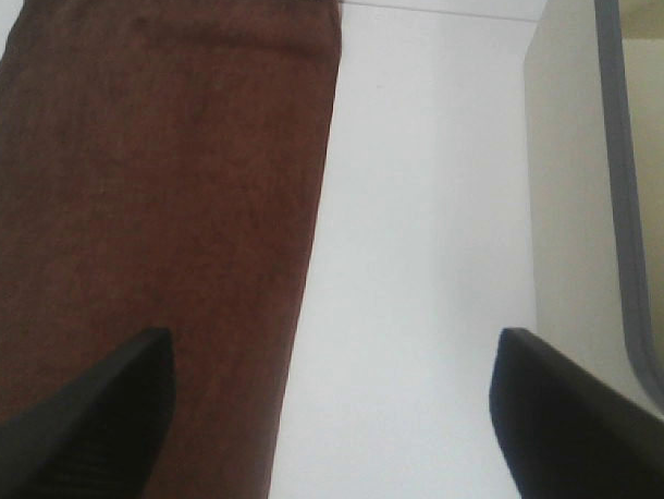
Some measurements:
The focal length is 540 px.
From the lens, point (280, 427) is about 404 mm away.
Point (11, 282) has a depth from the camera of 433 mm.
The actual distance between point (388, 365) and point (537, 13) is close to 333 mm.
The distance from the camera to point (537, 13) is 477 mm.
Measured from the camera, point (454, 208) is 437 mm away.
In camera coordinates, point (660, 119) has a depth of 438 mm.
